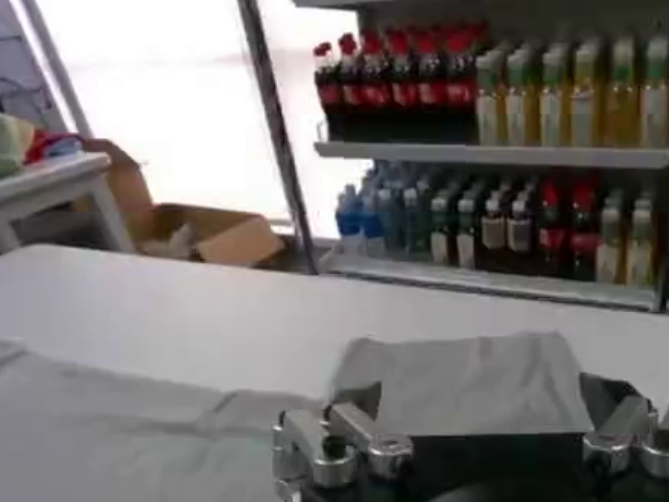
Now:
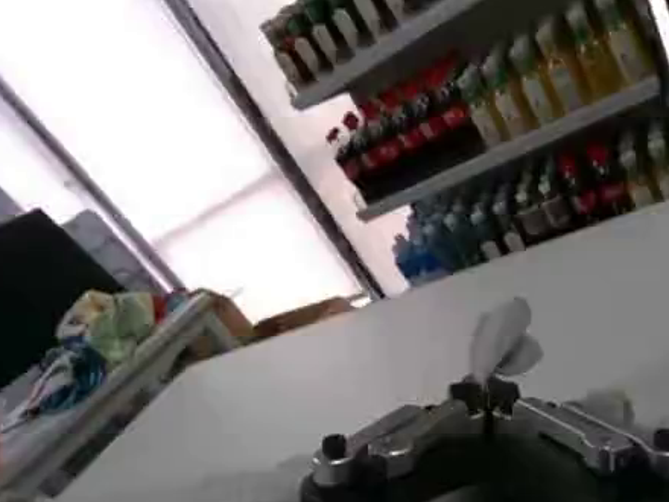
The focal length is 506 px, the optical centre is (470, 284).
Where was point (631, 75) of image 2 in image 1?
[650, 138]
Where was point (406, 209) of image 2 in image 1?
[369, 162]
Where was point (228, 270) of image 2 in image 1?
[149, 134]
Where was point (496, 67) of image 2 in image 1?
[522, 64]
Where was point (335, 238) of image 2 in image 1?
[280, 148]
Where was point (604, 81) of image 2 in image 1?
[621, 131]
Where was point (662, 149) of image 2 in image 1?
[646, 222]
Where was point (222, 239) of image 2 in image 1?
[155, 99]
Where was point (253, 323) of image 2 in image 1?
[154, 202]
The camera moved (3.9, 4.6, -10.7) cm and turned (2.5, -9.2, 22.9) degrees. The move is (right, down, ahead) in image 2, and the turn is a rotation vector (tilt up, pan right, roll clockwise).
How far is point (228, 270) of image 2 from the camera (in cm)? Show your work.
Match in image 1: (149, 134)
Lens distortion: small
Without the rotation = (149, 134) rotated by (-2.5, 9.2, -22.9) degrees = (228, 277)
Disparity in y = 277 − 270 = 7 px, too small to triangulate
Depth by eye ≈ 279.0 cm
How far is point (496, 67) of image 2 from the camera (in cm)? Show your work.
Match in image 1: (522, 64)
Lens distortion: small
Without the rotation = (522, 64) rotated by (-2.5, 9.2, -22.9) degrees = (516, 67)
Disparity in x = 516 − 496 = 20 px
Pixels from centre = 516 − 470 = 46 px
Depth = (focal length × move right − pixels from centre × move ahead) / disparity = (506 × 3.9 − 46 × (-10.7)) / 20 = (1973.4 − (-492.2)) / 20 = 2465.6 / 20 = 123.3 cm
